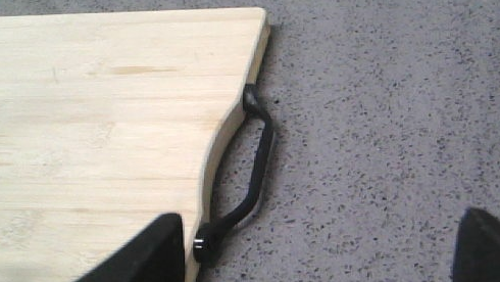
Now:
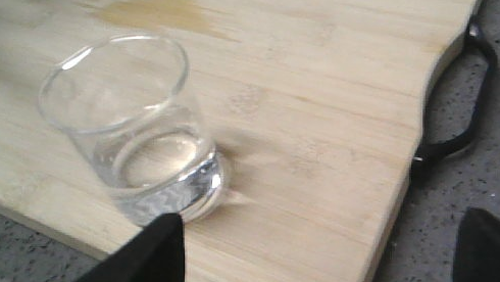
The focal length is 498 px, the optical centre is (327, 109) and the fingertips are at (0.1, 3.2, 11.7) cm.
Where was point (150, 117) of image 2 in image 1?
out of view
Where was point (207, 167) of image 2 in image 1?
out of view
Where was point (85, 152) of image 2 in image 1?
out of view
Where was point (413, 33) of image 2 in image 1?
[192, 113]
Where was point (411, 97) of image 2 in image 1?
[191, 180]
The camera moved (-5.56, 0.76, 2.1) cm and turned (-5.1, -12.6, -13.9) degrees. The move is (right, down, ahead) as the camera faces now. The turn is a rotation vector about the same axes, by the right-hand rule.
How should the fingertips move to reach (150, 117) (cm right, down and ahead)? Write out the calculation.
Same point in image 1: out of view, so can't triangulate
Depth ≈ 17.7 cm
Right of the camera = (x - centre x) * depth / focal length = (150 - 327) * 17.7 / 498 = -6.3 cm
Down from the camera = (y - centre y) * depth / focal length = (117 - 109) * 17.7 / 498 = 0.3 cm
From the fingertips = (right, down, depth) - fingertips = (-6.3, 0.3, 17.7) - (0.1, 3.2, 11.7) = (-6.4, -2.9, 6.0) cm
Between the fingers? no
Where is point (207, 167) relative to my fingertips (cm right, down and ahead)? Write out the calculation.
Same point in image 1: out of view, so can't triangulate
Depth ≈ 20.0 cm
Right of the camera = (x - centre x) * depth / focal length = (207 - 327) * 20.0 / 498 = -4.8 cm
Down from the camera = (y - centre y) * depth / focal length = (167 - 109) * 20.0 / 498 = 2.3 cm
From the fingertips = (right, down, depth) - fingertips = (-4.8, 2.3, 20.0) - (0.1, 3.2, 11.7) = (-4.9, -0.9, 8.3) cm
Between the fingers? no
